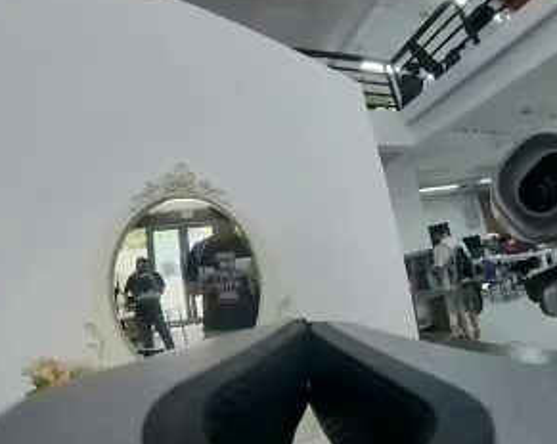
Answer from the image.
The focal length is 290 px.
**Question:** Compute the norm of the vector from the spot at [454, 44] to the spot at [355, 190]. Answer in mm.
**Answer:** 3439

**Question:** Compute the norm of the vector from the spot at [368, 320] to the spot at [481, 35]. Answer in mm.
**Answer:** 3112

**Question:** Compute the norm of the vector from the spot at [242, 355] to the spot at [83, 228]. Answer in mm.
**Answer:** 906

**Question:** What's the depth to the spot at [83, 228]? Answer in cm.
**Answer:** 78.8

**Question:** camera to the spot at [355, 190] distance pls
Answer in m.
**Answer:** 1.085

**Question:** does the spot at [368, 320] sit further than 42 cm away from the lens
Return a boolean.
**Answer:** true

